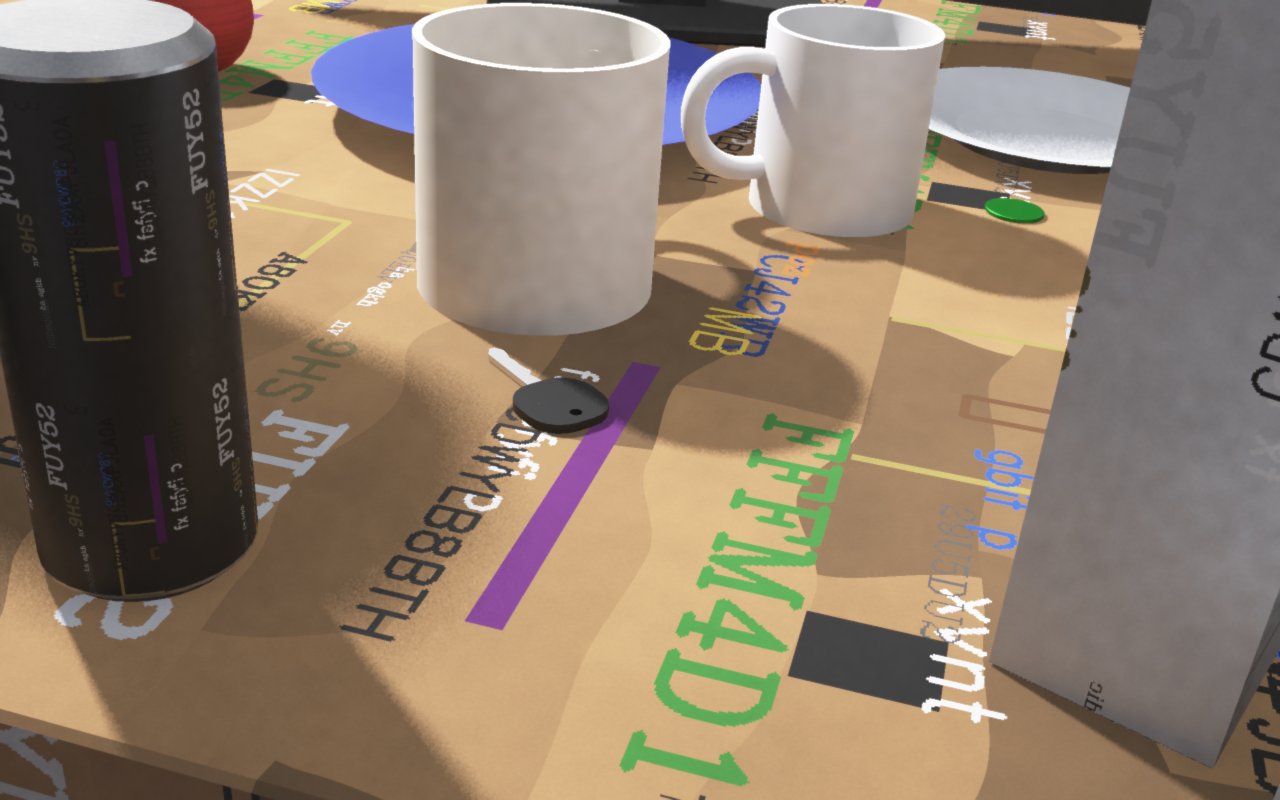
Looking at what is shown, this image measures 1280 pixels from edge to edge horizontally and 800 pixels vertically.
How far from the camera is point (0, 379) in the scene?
41.6 cm

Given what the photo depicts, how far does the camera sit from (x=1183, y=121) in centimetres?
25.5

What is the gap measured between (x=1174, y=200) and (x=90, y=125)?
212 mm

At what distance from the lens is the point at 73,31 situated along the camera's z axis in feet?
0.903

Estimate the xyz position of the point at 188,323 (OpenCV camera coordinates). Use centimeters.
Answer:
(-9.9, -1.7, 29.8)

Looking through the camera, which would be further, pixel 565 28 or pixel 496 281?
pixel 565 28

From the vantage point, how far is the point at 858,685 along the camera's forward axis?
0.319m

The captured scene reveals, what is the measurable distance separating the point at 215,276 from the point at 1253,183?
21.5 cm

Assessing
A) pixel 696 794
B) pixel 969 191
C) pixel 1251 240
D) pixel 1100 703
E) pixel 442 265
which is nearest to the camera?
pixel 1251 240

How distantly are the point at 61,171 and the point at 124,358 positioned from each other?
0.043 metres

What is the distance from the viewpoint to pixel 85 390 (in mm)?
294

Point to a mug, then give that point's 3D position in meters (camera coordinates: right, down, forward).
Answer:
[537,165], at (-0.033, -0.075, 0.435)

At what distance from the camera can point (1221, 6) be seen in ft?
0.800

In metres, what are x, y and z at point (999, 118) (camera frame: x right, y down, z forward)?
(0.188, -0.147, 0.709)

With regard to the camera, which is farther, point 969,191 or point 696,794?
point 969,191

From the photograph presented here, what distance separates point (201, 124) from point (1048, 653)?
0.224 metres

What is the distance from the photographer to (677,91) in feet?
2.293

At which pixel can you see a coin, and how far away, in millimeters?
[1014, 210], 597 millimeters

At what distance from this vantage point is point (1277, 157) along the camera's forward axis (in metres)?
0.247
